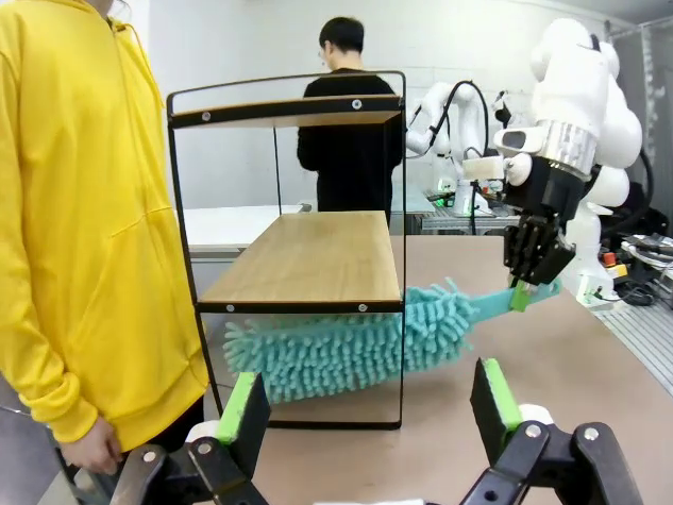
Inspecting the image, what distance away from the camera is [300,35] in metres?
3.23

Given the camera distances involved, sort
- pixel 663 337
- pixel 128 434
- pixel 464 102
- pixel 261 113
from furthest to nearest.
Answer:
1. pixel 464 102
2. pixel 663 337
3. pixel 128 434
4. pixel 261 113

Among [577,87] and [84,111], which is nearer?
[577,87]

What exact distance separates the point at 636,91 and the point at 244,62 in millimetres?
3878

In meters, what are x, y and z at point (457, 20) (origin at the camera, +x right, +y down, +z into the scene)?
(1.135, -2.233, 3.090)

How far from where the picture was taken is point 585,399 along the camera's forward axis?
386 mm

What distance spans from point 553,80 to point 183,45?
2292 millimetres

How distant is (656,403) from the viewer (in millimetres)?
343

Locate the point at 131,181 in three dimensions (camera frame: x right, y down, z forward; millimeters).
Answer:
(-292, -104, 488)

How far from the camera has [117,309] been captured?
0.46m

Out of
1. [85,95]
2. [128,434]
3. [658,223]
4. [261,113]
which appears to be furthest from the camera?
[658,223]

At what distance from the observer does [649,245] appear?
3.333ft

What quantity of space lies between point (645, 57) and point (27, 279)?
453.0 cm

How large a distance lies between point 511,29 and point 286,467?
4.05 meters

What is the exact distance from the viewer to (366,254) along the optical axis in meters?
0.47

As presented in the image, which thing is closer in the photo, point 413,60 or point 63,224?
point 63,224

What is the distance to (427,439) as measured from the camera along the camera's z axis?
0.37m

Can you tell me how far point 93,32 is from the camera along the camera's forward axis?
40.2 centimetres

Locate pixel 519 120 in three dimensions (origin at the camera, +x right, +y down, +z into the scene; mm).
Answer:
(1782, -1318, 3336)

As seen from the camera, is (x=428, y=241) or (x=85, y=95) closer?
(x=85, y=95)

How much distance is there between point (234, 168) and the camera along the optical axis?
110.43 inches

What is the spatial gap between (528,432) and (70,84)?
1.754 feet

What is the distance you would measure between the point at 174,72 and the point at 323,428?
219.8cm
